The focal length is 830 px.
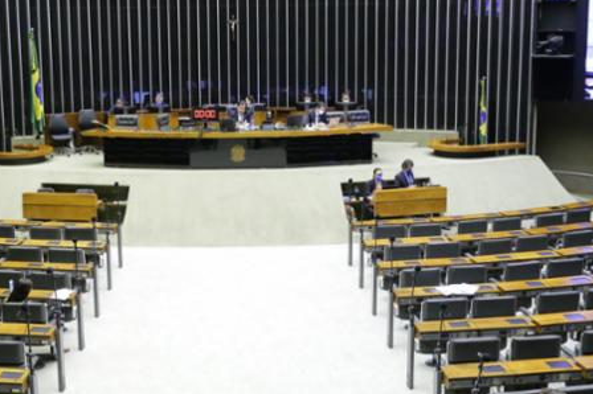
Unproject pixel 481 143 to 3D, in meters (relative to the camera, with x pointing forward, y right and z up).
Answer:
(19.93, 4.30, 1.27)

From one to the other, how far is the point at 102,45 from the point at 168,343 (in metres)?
12.9

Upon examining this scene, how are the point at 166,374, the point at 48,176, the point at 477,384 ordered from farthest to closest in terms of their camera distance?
the point at 48,176 > the point at 166,374 > the point at 477,384

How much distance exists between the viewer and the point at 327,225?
14476mm

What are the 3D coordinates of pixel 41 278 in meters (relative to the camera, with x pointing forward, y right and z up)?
(9.62, -3.00, -0.96)

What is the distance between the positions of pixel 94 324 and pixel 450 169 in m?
8.83

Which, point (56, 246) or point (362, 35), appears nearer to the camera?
point (56, 246)

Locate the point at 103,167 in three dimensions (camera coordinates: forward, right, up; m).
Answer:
(16.06, -3.78, 0.58)

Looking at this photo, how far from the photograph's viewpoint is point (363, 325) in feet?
32.8

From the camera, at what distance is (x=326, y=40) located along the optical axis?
2131 cm

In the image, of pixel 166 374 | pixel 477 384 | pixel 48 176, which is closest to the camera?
pixel 477 384

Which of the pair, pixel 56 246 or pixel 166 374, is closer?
pixel 166 374

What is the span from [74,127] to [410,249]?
35.6 feet

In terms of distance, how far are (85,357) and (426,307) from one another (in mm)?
3662

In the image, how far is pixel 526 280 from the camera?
970 cm

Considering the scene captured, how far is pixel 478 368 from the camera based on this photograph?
276 inches

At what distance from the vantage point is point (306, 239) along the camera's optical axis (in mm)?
14236

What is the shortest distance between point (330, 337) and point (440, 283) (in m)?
1.47

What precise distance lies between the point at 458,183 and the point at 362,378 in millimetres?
8554

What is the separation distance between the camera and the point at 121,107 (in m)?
19.8

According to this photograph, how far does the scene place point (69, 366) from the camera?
28.6 ft

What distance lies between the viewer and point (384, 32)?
21077 mm

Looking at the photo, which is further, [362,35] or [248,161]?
[362,35]
